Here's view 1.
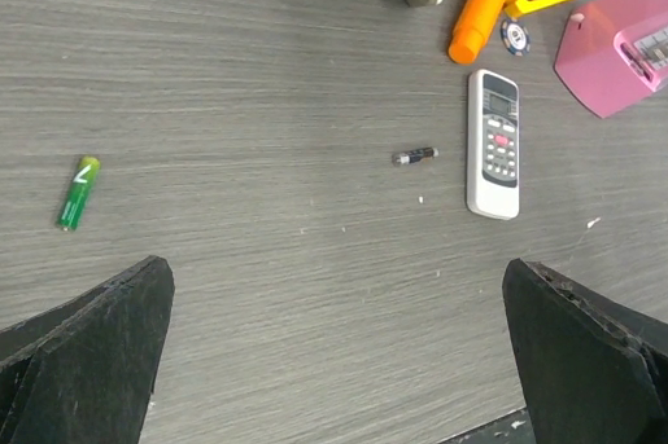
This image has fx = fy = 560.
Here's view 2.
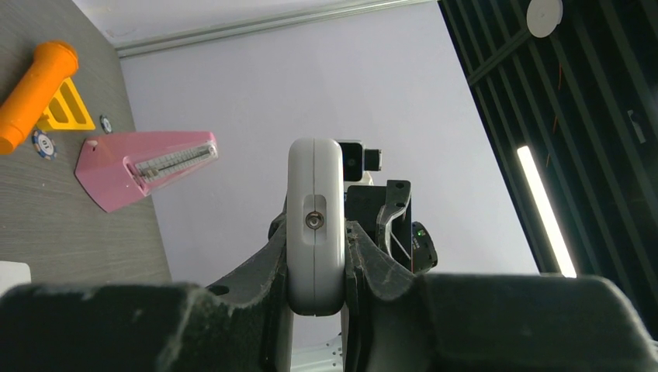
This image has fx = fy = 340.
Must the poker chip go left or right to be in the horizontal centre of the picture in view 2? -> right
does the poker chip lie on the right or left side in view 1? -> right
